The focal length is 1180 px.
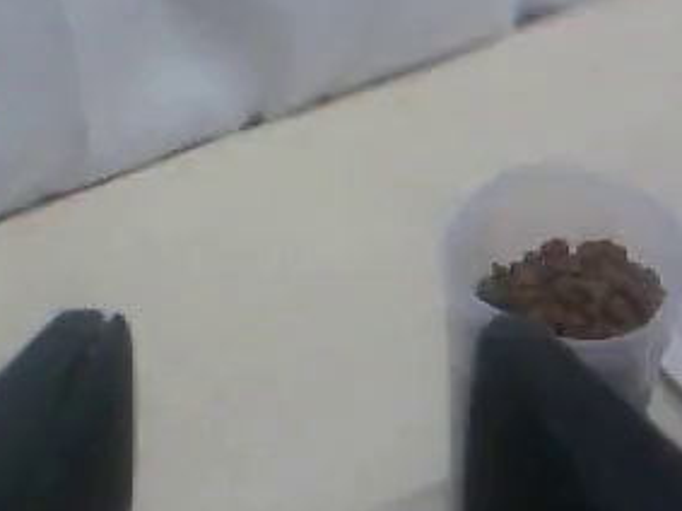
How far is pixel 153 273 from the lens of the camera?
0.63 metres

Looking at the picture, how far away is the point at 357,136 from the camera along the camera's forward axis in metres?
0.70

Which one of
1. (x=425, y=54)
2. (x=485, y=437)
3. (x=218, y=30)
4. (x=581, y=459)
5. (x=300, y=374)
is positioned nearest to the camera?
(x=581, y=459)

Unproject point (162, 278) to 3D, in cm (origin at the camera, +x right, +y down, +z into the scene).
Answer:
(-9.4, 1.2, 62.6)

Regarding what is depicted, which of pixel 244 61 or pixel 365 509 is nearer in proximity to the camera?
pixel 365 509

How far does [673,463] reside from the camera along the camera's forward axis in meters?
0.09

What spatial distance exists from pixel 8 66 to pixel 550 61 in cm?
33.3

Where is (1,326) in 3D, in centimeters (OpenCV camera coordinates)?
(-17.3, 3.6, 60.8)

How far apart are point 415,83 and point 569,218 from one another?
0.30 meters

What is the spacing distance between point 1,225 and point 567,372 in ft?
1.94

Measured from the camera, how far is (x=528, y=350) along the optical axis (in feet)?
0.35

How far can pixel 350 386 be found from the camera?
0.57 metres

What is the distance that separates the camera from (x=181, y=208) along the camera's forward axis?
0.66 m

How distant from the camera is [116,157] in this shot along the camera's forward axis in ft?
2.18

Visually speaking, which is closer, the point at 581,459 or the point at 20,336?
the point at 581,459

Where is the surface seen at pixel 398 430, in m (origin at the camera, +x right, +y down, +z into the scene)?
(0.026, 0.079, 0.554)

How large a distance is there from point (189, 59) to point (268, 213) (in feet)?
0.31

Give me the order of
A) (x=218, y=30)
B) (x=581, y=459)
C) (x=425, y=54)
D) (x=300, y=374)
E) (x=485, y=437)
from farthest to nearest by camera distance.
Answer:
1. (x=425, y=54)
2. (x=218, y=30)
3. (x=300, y=374)
4. (x=485, y=437)
5. (x=581, y=459)

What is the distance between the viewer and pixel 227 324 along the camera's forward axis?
0.60m

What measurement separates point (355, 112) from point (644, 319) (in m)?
0.33

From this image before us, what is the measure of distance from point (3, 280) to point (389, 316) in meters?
0.21

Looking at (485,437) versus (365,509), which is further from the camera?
(365,509)

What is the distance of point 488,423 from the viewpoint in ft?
0.36
